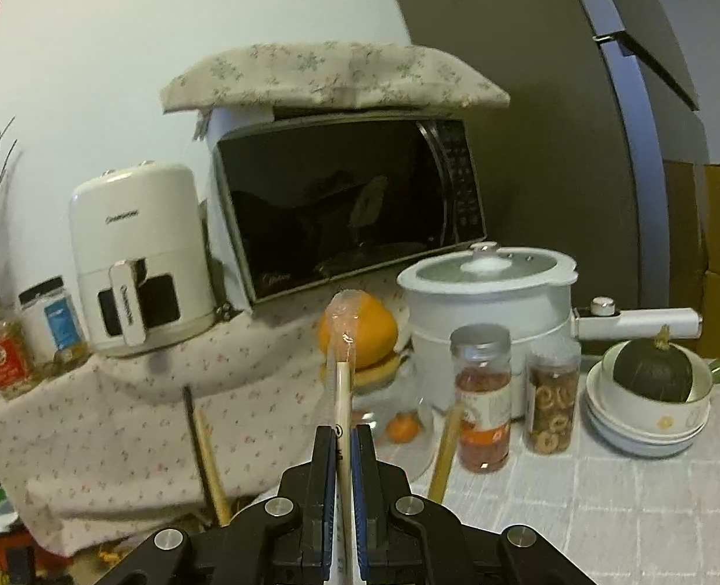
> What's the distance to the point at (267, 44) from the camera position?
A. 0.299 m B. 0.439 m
B
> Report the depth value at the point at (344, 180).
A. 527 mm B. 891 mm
A
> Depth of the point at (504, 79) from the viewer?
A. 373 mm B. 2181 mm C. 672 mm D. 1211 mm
C
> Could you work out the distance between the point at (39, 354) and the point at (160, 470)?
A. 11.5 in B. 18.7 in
A
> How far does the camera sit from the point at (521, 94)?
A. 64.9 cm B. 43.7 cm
A
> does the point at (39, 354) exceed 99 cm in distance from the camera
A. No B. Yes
A
